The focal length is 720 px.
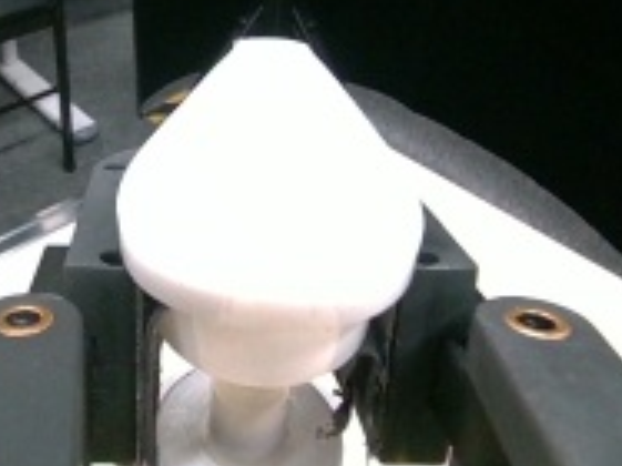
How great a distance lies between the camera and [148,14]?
1.314m

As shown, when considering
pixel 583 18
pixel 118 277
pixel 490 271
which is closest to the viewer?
pixel 118 277

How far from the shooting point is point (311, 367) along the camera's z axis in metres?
0.086

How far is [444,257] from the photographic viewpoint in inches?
3.55

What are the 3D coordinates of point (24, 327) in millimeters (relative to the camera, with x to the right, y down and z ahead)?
(-29, 10, 71)

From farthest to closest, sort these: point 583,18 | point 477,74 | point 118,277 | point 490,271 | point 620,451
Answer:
point 477,74
point 583,18
point 490,271
point 118,277
point 620,451

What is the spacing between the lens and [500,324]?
0.258 feet

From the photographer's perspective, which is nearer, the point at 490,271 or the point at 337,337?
the point at 337,337

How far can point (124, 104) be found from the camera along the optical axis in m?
1.645

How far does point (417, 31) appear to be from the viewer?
1.381 metres

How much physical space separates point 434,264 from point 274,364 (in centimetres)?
2.2

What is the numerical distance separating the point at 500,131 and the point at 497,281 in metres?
0.990

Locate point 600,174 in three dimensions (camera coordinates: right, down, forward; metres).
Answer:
(0.476, -0.102, 1.316)

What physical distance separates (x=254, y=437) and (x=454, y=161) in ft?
4.659

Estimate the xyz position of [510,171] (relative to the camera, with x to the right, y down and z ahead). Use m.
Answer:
(0.378, -0.123, 1.495)

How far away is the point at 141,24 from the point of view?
1324 mm

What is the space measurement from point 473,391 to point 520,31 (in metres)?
1.268

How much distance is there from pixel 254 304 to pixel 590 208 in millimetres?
1375

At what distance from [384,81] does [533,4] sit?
0.357 m

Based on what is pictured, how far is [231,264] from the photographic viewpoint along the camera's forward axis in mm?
77

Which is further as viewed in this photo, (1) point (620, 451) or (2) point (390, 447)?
(2) point (390, 447)

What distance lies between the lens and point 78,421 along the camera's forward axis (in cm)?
6.0

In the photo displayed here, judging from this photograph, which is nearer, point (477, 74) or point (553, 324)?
point (553, 324)
